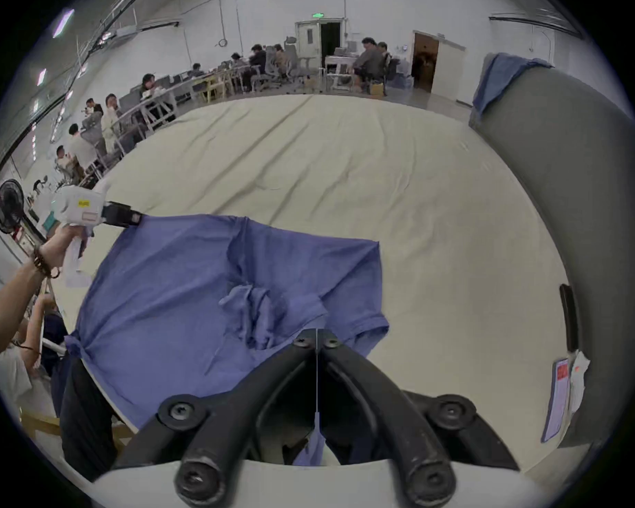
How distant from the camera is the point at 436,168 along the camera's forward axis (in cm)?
41.3

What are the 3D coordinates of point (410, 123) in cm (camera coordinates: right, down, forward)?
(37.0, -51.6, 60.8)

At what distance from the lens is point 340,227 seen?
30.6cm

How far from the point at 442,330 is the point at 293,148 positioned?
1.651 ft

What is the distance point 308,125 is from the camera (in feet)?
1.816

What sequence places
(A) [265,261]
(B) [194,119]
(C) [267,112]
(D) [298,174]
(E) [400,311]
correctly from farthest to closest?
(B) [194,119], (C) [267,112], (D) [298,174], (A) [265,261], (E) [400,311]

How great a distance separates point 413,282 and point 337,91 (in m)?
4.177

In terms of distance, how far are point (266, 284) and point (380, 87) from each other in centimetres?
384.4

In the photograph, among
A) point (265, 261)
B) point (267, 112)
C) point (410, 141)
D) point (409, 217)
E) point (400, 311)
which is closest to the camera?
point (400, 311)

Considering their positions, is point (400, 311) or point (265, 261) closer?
point (400, 311)

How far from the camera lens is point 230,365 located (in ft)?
0.680

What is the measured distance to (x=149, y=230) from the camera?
317 mm

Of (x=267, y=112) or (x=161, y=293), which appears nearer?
(x=161, y=293)

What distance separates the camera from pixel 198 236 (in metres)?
0.294

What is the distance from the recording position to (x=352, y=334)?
209mm

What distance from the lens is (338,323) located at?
21.2 centimetres

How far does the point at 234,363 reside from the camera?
20.9cm

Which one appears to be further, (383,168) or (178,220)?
(383,168)

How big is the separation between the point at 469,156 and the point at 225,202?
2.452ft

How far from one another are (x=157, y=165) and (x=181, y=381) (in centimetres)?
70.2

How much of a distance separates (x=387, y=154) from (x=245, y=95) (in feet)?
15.719

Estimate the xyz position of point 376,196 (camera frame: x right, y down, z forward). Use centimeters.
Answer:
(11.0, -10.9, 34.8)

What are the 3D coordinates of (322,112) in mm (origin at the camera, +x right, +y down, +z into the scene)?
(22, -566, 648)
